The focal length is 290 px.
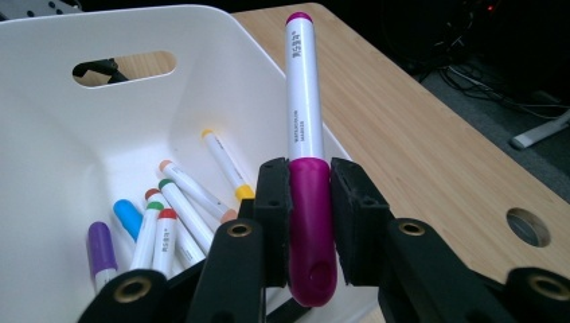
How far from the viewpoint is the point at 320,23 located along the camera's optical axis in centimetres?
56.0

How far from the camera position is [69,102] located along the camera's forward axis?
24.6 centimetres

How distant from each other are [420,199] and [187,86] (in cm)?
28.4

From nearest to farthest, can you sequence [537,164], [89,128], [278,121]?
[278,121]
[89,128]
[537,164]

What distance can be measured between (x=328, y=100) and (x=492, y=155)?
0.238 meters

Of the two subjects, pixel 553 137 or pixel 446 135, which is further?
pixel 553 137

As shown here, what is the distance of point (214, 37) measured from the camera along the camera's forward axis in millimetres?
257

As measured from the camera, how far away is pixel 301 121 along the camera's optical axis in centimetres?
10.6

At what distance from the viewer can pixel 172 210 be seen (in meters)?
0.254

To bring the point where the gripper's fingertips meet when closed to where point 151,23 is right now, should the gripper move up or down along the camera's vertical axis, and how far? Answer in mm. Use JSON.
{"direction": "up", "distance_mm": 117}

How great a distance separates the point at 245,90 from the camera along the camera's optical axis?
0.265 m

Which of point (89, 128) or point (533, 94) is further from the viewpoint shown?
point (533, 94)

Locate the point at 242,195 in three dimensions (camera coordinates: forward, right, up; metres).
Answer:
(0.284, -0.041, -0.033)

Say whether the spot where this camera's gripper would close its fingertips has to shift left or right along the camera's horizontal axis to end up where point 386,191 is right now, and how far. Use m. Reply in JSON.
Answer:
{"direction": "right", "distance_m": 0.109}

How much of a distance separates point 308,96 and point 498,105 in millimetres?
1934

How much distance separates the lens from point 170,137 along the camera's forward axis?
1.055 ft

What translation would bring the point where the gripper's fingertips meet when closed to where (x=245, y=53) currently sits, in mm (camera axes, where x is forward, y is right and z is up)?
(125, -41, 95)

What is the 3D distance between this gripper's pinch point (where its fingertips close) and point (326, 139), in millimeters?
67

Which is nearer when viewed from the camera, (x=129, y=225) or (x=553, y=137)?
(x=129, y=225)

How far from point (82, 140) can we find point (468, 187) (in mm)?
430

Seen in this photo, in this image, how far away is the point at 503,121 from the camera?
1.534 metres

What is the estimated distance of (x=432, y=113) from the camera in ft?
1.433

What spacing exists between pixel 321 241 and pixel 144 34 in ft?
0.769

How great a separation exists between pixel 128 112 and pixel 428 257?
0.294 m

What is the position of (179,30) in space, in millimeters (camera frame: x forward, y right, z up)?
(248, -89, 112)

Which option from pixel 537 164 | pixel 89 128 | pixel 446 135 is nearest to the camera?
pixel 89 128

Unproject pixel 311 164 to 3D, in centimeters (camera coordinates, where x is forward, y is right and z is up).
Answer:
(9.6, 0.9, -0.1)
